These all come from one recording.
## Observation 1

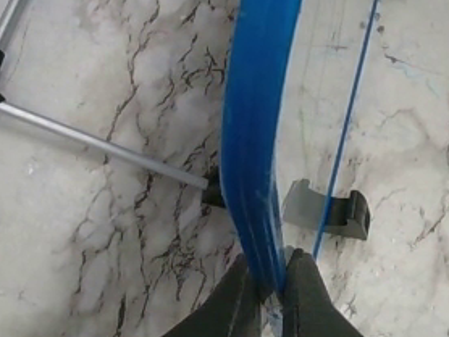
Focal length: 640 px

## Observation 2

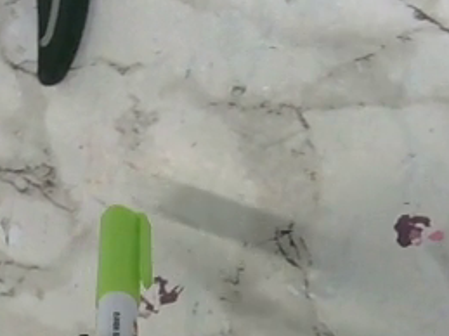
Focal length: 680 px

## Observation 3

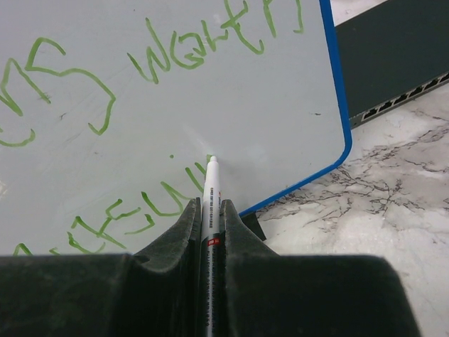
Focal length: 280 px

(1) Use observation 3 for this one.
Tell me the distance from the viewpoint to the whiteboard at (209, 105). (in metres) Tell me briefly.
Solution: Maybe 0.162 m.
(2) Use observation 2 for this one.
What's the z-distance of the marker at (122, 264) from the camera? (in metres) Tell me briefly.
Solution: The depth is 0.171 m.
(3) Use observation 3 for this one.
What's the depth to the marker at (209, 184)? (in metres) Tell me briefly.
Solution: Somewhere near 0.158 m.
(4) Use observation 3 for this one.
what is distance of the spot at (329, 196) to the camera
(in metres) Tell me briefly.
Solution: Looks like 0.237 m.
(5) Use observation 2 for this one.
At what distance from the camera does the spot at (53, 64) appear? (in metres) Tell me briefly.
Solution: Somewhere near 0.216 m.
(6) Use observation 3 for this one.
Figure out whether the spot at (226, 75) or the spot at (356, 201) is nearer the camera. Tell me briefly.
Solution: Pretty sure it's the spot at (226, 75).
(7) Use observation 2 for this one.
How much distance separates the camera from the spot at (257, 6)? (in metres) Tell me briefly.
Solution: I'd say 0.193 m.
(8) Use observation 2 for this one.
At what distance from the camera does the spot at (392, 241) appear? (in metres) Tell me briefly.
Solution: Approximately 0.184 m.
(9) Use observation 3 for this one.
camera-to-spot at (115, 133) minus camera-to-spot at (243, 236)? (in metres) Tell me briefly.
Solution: 0.065 m.
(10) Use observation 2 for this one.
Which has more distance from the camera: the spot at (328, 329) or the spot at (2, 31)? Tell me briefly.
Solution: The more distant is the spot at (2, 31).
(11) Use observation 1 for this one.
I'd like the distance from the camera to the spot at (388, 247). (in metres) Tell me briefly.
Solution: Roughly 0.292 m from the viewpoint.
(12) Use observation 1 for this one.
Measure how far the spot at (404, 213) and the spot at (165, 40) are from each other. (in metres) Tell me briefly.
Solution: Approximately 0.138 m.
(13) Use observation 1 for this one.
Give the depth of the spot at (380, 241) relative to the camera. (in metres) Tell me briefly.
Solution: Roughly 0.292 m.
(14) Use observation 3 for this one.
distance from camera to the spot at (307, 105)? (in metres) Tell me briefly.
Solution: Maybe 0.178 m.
